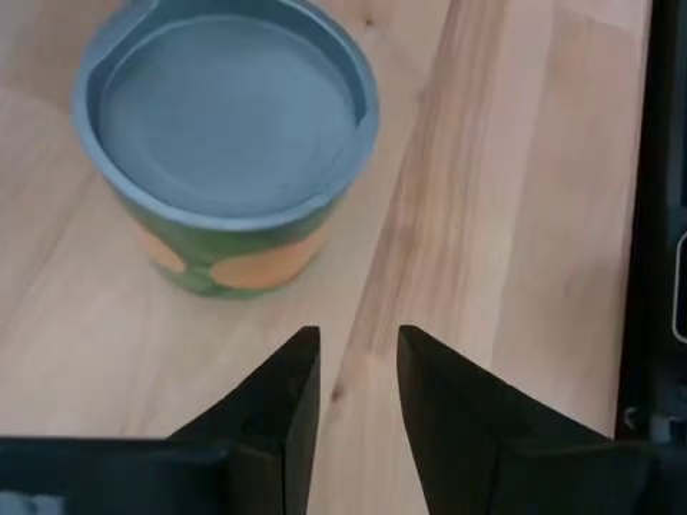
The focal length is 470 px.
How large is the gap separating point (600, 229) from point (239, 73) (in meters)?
0.15

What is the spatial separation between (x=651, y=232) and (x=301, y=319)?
139 millimetres

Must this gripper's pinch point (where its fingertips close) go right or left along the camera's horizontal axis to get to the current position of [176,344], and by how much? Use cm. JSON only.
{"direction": "left", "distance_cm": 5.2}

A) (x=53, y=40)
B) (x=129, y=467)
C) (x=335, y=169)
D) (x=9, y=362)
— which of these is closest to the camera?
(x=129, y=467)

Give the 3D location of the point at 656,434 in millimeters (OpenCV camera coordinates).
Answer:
(101, 57, 155)

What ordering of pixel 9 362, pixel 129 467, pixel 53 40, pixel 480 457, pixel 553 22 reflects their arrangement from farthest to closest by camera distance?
1. pixel 553 22
2. pixel 53 40
3. pixel 9 362
4. pixel 480 457
5. pixel 129 467

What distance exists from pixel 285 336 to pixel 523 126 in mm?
126

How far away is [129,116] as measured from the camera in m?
0.10

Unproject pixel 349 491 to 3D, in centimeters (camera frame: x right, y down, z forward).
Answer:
(0.2, 6.7, 13.2)

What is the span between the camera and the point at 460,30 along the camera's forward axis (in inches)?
7.72

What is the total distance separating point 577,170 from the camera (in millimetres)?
187

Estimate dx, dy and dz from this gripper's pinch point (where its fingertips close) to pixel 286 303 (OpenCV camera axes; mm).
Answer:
(-21, -6, 34)

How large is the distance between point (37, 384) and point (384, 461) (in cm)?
10.0

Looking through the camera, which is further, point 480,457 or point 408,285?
point 408,285

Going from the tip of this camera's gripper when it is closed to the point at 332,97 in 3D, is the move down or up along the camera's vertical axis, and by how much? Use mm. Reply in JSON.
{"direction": "up", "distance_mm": 56}

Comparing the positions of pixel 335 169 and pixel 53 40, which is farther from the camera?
pixel 53 40

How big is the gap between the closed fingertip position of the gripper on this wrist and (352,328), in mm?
37

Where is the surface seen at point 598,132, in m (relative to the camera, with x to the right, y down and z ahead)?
(0.104, -0.051, 0.196)

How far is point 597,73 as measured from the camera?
8.14 inches

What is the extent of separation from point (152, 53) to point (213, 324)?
7.5 cm

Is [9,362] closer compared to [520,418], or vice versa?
[520,418]

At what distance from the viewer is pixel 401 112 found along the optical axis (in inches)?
6.94

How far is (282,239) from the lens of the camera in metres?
0.10

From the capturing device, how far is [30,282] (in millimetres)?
128

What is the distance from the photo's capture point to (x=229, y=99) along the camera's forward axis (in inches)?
3.98

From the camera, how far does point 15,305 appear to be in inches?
4.94

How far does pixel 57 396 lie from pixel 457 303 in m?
0.12
